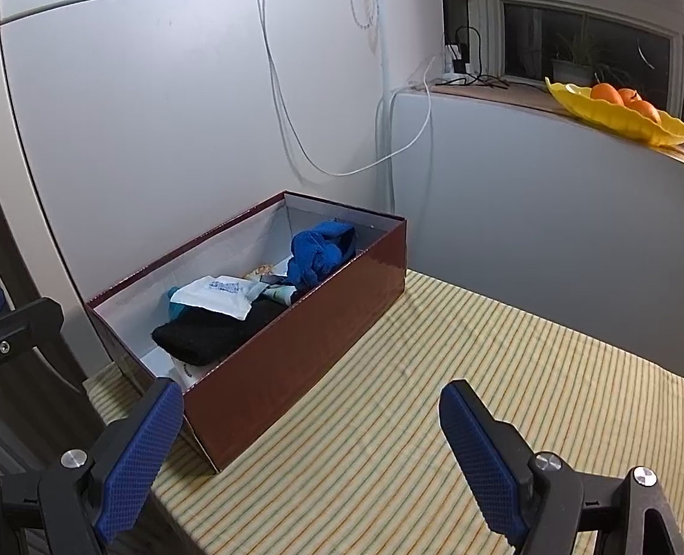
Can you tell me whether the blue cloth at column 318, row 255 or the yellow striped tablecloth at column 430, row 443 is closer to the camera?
It looks like the yellow striped tablecloth is nearer.
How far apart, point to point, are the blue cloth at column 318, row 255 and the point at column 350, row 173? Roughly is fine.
Roughly 0.34 m.
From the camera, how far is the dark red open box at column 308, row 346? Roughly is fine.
The camera is 0.33 m from the dark red open box at column 308, row 346.
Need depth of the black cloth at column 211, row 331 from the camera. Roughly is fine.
Maybe 0.32 m.
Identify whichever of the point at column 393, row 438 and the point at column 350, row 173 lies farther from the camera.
The farther one is the point at column 350, row 173.
